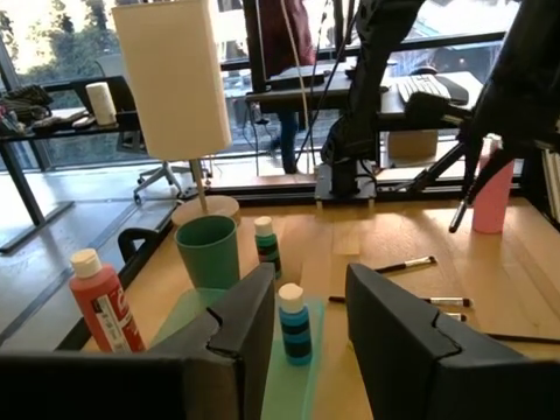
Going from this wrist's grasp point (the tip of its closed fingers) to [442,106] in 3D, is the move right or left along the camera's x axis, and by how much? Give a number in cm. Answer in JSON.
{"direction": "right", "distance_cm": 16.2}

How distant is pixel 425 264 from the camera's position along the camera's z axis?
59.4 centimetres

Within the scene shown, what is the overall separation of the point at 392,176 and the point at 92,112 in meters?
2.003

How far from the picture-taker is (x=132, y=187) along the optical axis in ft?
11.087

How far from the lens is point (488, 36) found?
10.264 feet

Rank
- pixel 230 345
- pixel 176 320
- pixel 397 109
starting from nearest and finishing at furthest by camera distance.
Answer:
pixel 230 345 → pixel 176 320 → pixel 397 109

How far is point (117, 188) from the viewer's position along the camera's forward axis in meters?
3.389

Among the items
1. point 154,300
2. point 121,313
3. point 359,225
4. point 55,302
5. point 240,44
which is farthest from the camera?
point 240,44

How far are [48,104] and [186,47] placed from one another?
241.7cm

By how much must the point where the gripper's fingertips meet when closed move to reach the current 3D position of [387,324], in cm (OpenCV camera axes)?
(1.3, 0.2, -3.5)

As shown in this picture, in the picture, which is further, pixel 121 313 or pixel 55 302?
pixel 55 302

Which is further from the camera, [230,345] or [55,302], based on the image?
[55,302]

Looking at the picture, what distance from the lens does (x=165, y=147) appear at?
658mm

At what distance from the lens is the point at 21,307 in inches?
78.52

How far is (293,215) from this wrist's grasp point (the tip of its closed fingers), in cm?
68.1

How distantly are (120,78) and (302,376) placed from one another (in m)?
2.178

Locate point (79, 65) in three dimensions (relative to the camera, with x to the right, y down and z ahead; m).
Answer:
(-1.811, -1.302, 3.373)

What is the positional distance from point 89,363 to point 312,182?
2.827 feet

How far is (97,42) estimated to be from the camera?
3.273m

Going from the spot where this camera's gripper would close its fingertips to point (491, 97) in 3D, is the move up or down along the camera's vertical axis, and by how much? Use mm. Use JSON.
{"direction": "up", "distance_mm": 127}

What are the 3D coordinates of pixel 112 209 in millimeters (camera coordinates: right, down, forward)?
(-1352, -4, 3017)

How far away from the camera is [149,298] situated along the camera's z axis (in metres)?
0.593

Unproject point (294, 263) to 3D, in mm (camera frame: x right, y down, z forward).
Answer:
(24, 89, 635)

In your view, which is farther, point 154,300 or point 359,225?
point 359,225

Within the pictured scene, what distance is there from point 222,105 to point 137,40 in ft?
0.545

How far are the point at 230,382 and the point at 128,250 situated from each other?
74.1 centimetres

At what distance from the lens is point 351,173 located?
0.786 metres
